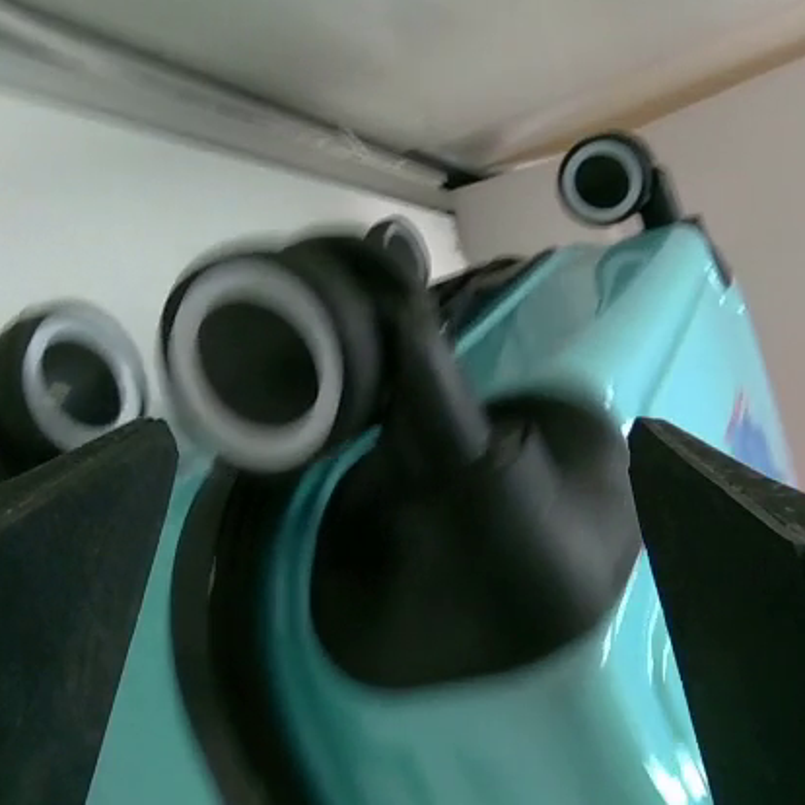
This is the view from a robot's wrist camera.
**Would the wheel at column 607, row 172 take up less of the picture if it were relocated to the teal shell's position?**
no

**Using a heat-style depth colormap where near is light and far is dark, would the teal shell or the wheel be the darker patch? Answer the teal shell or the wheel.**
the wheel

